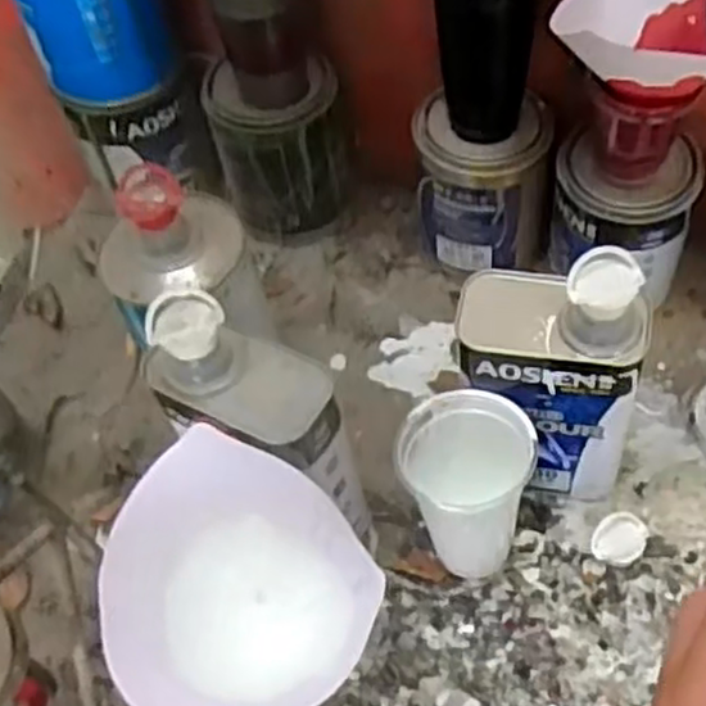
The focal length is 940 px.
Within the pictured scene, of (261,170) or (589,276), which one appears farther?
(261,170)

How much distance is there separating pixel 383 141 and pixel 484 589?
1.363ft

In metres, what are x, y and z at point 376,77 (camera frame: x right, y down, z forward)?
(0.023, -0.227, 0.816)

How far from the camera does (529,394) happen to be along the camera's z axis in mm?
575

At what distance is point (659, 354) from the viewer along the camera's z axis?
2.451ft

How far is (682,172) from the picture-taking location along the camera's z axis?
677 mm

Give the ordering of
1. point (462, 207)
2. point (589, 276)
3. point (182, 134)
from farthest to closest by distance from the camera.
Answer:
1. point (182, 134)
2. point (462, 207)
3. point (589, 276)

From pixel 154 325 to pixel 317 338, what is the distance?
10.33 inches

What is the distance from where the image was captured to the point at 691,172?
678mm

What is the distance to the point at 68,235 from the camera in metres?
0.868

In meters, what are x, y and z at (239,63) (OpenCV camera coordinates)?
(-0.080, -0.209, 0.728)

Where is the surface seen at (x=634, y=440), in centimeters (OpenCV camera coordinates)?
(21.7, 6.7, 70.4)

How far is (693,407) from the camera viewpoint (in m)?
0.709

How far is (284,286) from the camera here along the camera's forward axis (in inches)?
32.71

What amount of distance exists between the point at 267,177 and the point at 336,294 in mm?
110

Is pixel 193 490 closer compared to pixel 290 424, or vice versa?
pixel 193 490

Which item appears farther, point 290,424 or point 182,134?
point 182,134

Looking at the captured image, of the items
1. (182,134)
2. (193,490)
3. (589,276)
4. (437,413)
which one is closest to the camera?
(193,490)

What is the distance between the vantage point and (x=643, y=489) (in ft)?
2.214

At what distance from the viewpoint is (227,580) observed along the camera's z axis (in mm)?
437

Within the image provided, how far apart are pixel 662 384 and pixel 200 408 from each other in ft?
1.227

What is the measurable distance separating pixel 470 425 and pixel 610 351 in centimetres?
13.0

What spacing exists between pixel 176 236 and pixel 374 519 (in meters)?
0.243
